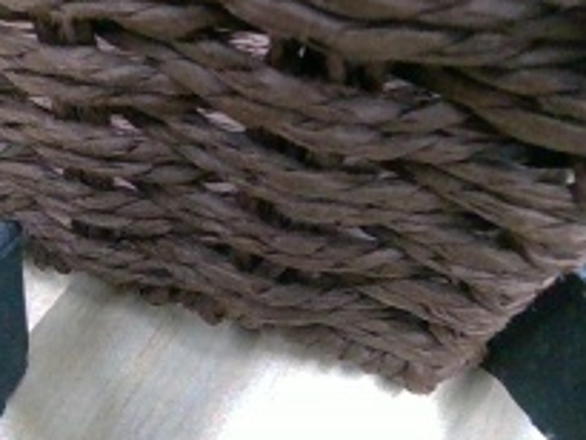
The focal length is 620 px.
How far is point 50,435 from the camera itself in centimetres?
8.9

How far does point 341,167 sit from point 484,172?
0.014 m

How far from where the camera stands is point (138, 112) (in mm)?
68

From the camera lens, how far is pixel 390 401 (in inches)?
3.79

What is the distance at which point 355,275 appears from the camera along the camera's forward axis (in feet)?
0.261

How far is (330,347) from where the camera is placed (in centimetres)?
9.4

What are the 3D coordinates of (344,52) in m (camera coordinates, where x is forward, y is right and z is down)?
(0.053, 0.004, -0.014)

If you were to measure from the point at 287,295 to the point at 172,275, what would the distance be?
0.017 m

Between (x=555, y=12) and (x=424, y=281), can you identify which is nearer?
(x=555, y=12)

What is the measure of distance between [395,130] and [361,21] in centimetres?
1.1

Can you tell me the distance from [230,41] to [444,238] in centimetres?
3.0

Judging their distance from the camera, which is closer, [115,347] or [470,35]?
[470,35]

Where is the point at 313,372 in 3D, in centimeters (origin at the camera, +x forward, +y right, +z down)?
(9.7, 0.3, 2.3)

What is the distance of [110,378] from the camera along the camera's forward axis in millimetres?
97

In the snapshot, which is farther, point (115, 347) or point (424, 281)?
point (115, 347)

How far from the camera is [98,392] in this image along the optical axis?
0.318 ft

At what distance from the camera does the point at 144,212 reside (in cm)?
7.8

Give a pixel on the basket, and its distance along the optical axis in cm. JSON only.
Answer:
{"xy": [238, 90], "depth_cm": 5.9}
